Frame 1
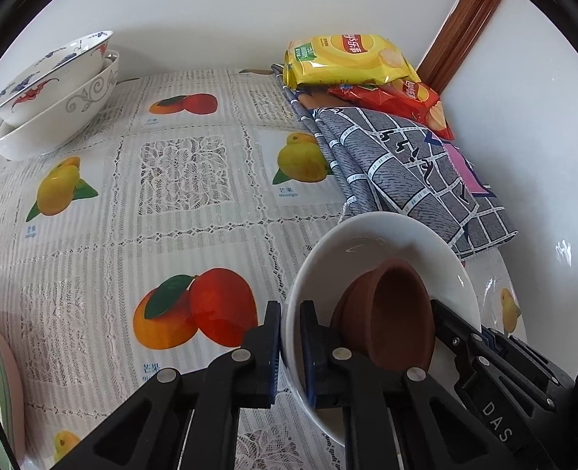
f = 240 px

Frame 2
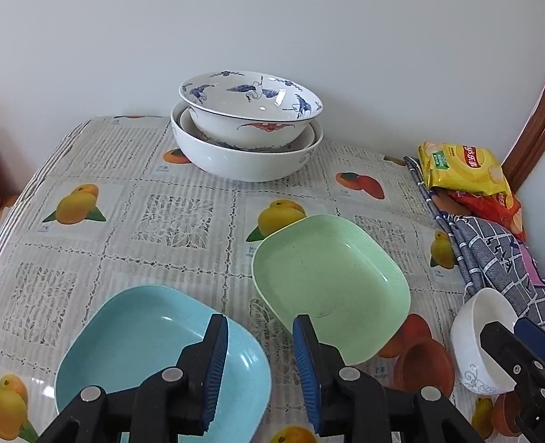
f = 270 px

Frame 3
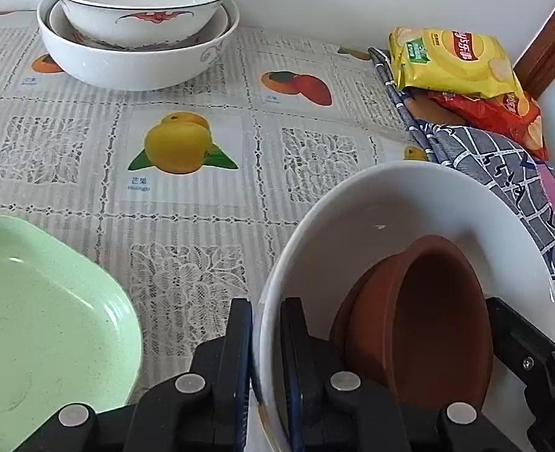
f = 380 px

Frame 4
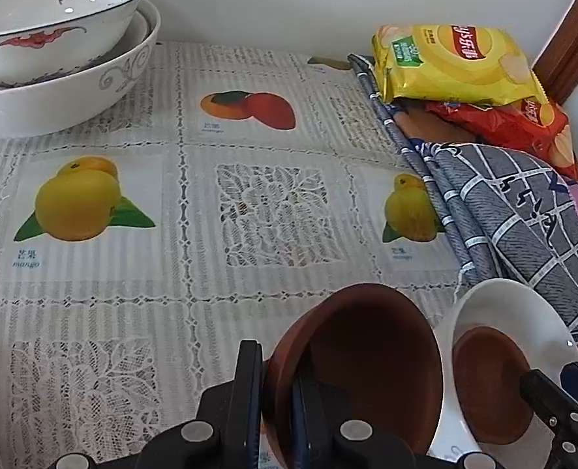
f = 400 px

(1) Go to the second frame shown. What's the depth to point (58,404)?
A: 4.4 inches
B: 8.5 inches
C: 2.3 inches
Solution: A
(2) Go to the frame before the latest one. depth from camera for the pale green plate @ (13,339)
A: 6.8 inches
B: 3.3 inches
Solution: A
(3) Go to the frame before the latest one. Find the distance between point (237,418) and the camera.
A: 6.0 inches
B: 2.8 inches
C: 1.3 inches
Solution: B
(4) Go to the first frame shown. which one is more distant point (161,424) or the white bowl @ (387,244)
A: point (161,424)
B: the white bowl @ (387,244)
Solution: B
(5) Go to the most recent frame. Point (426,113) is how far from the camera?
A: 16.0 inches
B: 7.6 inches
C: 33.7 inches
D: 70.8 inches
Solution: A
